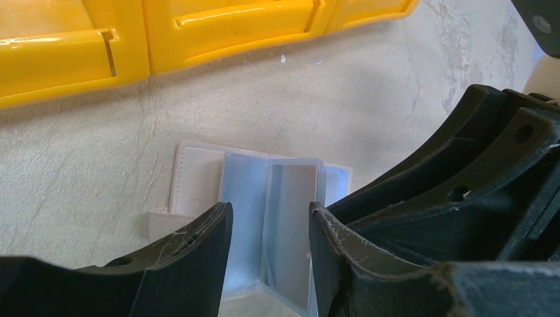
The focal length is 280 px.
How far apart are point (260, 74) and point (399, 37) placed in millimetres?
187

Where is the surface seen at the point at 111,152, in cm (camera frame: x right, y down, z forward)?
(-9.4, -0.5, 15.4)

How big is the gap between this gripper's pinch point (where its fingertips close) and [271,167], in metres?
0.055

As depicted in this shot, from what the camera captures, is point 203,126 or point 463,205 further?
point 203,126

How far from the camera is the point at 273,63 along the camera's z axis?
213mm

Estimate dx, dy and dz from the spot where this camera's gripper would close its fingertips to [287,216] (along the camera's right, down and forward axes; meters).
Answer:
(0.010, 0.012, 0.041)

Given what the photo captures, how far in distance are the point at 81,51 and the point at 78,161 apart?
2.44 inches

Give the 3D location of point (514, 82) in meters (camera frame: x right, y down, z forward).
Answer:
(0.428, -0.146, 0.522)

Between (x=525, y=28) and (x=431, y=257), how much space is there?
2.121ft

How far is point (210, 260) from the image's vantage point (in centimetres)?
10.2

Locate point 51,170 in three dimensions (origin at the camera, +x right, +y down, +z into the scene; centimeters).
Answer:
(-11.5, 0.5, 13.9)

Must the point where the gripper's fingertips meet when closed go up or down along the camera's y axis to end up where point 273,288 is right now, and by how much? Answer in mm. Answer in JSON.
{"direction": "down", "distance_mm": 64}

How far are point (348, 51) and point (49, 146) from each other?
23.2cm

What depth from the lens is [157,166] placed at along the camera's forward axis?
16.8cm

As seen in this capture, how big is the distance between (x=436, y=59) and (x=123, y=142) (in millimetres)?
360

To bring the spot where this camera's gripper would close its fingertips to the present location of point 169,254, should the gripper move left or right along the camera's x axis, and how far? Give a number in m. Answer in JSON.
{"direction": "left", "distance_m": 0.024}

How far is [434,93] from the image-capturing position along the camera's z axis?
352 millimetres

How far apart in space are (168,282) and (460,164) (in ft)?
0.491

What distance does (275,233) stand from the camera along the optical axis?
19.6cm

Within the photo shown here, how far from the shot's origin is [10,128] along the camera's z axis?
13.0 cm

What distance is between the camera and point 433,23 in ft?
1.136

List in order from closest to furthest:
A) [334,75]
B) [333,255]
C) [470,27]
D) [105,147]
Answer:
[333,255] < [105,147] < [334,75] < [470,27]

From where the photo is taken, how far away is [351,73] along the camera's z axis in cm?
26.3

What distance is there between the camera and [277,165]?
198mm

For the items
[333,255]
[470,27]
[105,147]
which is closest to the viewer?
[333,255]

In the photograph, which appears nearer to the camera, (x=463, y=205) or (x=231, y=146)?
(x=463, y=205)
